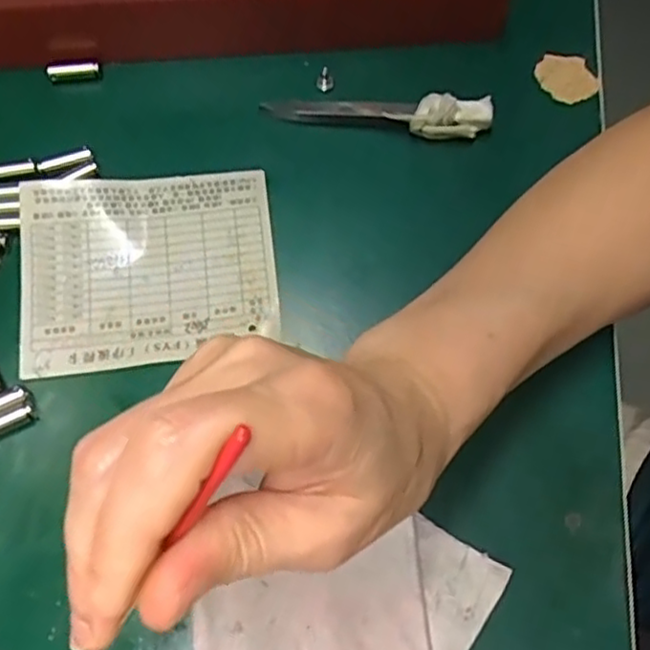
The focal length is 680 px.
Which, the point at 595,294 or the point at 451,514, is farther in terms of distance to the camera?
the point at 451,514

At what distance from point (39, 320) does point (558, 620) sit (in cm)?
23.7

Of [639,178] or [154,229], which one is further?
[154,229]

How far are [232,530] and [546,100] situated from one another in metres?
0.28

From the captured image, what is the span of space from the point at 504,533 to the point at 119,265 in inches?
7.68

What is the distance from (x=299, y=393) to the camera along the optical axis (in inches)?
5.91

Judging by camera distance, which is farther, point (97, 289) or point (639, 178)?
point (97, 289)

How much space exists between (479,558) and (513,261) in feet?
0.36

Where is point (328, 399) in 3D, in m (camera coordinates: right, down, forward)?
(0.001, 0.017, 0.153)

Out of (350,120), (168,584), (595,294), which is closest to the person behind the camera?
(168,584)

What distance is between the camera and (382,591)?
248 millimetres

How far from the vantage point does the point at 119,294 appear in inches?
11.62

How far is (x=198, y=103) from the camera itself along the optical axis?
37.5cm

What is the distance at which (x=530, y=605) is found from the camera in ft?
0.82

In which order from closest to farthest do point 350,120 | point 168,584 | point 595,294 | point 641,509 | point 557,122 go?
point 168,584 → point 595,294 → point 350,120 → point 557,122 → point 641,509

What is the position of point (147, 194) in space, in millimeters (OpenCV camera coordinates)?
(-81, -59, 310)

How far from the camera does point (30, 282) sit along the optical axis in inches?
11.58

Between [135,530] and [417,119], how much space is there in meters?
0.24

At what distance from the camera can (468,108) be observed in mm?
316

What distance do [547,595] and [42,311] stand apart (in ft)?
0.76

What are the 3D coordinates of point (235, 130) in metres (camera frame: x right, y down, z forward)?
(-0.053, -0.115, 0.404)

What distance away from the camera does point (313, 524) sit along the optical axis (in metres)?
0.17

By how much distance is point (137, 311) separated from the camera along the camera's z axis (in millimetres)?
292
